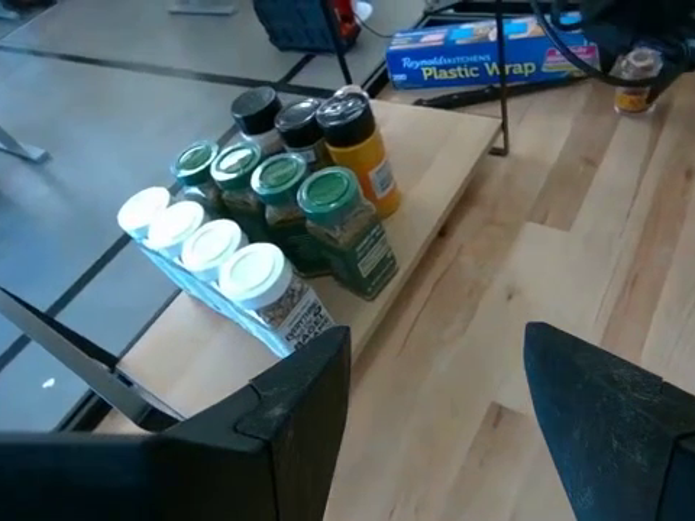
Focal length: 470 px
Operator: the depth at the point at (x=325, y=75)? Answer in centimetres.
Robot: 239.8 cm
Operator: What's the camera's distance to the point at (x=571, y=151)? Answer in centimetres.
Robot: 48.3 cm
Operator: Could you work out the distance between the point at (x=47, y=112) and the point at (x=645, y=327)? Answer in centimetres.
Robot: 365.8 cm
